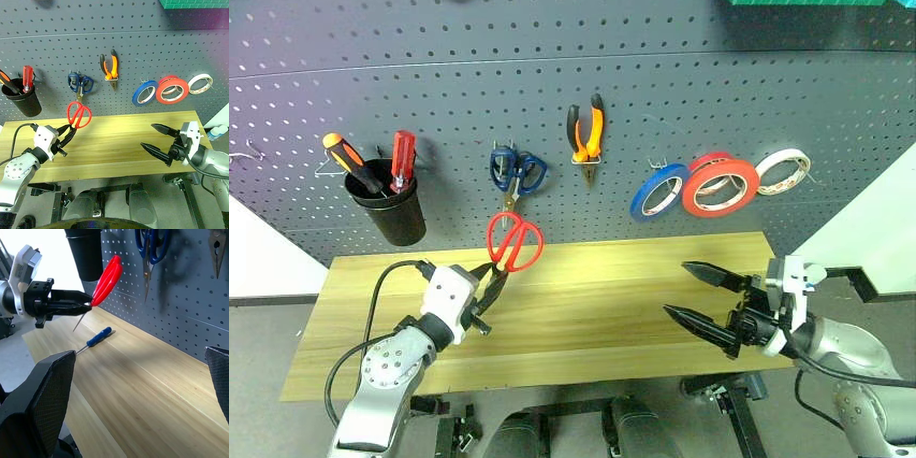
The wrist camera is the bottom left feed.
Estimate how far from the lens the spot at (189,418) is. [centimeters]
31.1

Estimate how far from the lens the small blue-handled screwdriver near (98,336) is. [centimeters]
54.5

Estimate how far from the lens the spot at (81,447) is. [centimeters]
32.3

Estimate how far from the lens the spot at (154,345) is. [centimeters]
47.9

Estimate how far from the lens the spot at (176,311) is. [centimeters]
37.8

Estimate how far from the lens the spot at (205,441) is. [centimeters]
27.7

